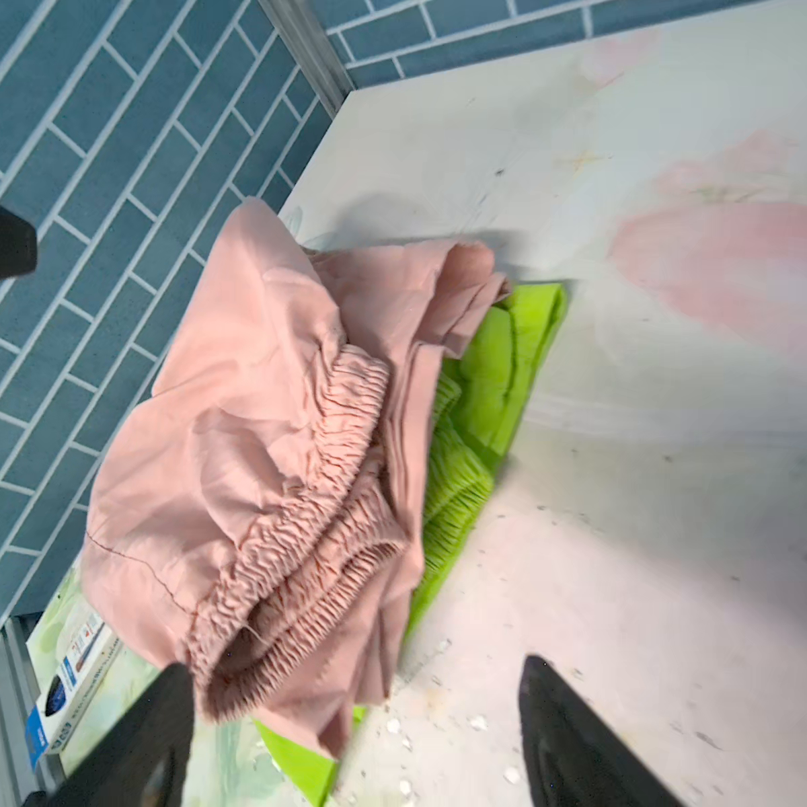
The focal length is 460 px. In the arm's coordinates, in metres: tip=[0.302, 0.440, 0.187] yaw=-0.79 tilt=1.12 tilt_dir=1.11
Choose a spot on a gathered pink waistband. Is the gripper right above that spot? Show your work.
Gathered pink waistband: pixel (304, 503)
Going straight down, the gripper lands at: (539, 697)
Error right in the image ≈ -0.066 m
Error up in the image ≈ 0.073 m
Image right, in the arm's axes = (cos(yaw), sin(yaw)) = (cos(-0.79), sin(-0.79)) = (0.704, -0.710)
Image up, in the arm's axes = (-sin(yaw), cos(yaw)) = (0.710, 0.704)
Move = error right × image right + error up × image up = -0.066 × (0.704, -0.710) + 0.073 × (0.710, 0.704) = (0.005, 0.098) m
New position = tip + move = (0.302, 0.440) + (0.005, 0.098) = (0.307, 0.538) m
Distance to move = √(0.005² + 0.098²) = 0.098 m
Lined up (within 0.02 m)? 0.098 ≥ 0.02, so no
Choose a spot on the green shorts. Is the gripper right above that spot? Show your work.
Green shorts: pixel (508, 364)
Going straight down, the gripper lands at: (539, 697)
Error right in the image ≈ 0.022 m, ignoring height (the point only appears left of the landing spot because of the viewpoint)
Error up in the image ≈ 0.167 m
Image right, in the arm's axes = (cos(yaw), sin(yaw)) = (cos(-0.79), sin(-0.79)) = (0.704, -0.710)
Image up, in the arm's axes = (-sin(yaw), cos(yaw)) = (0.710, 0.704)
Move = error right × image right + error up × image up = 0.022 × (0.704, -0.710) + 0.167 × (0.710, 0.704) = (0.134, 0.102) m
New position = tip + move = (0.302, 0.440) + (0.134, 0.102) = (0.436, 0.542) m
Distance to move = √(0.134² + 0.102²) = 0.168 m
Lined up (within 0.02 m)? 0.168 ≥ 0.02, so no
